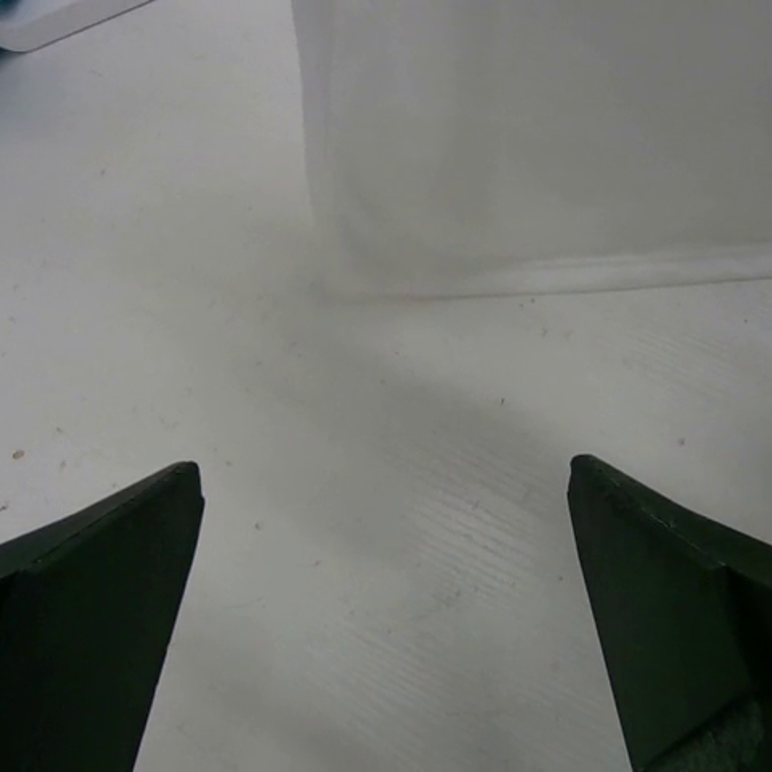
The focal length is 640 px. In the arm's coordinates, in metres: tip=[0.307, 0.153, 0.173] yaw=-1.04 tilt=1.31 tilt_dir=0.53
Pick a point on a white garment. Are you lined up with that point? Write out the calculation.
White garment: pixel (505, 145)
Going straight down, the gripper lands at: (408, 573)
Gap right in the picture ≈ 0.040 m
Gap up in the picture ≈ 0.121 m
Picture right, in the arm's axes = (cos(yaw), sin(yaw)) = (cos(-1.04), sin(-1.04)) = (0.506, -0.862)
Picture up, in the arm's axes = (-sin(yaw), cos(yaw)) = (0.862, 0.506)
Move = gap right × picture right + gap up × picture up = 0.040 × (0.506, -0.862) + 0.121 × (0.862, 0.506) = (0.125, 0.027) m
Goal = tip + move = (0.307, 0.153) + (0.125, 0.027) = (0.432, 0.180) m
Distance to move = √(0.125² + 0.027²) = 0.128 m
Lined up (within 0.02 m)? 0.128 ≥ 0.02, so no
